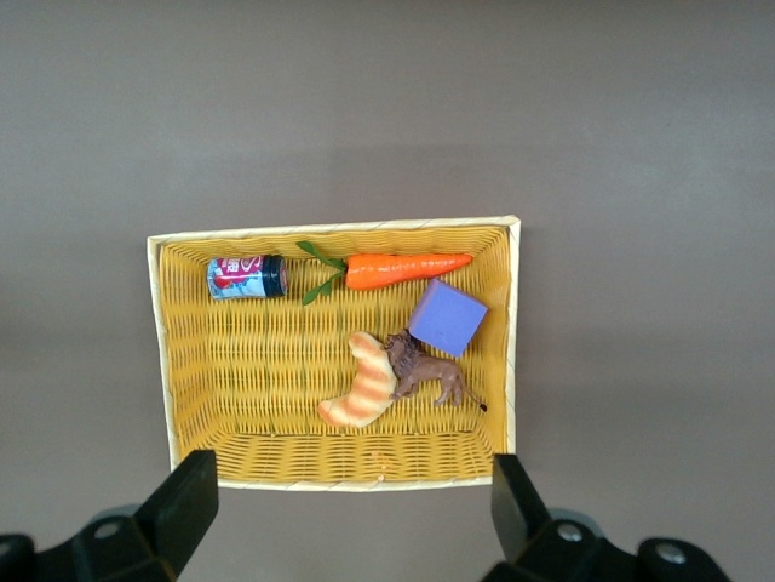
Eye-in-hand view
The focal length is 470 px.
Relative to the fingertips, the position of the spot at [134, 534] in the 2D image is lower.
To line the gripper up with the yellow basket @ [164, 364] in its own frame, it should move 234 mm left and 59 mm down.
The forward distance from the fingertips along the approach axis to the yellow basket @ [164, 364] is 346 mm.
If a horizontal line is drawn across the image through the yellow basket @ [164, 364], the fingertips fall below it.
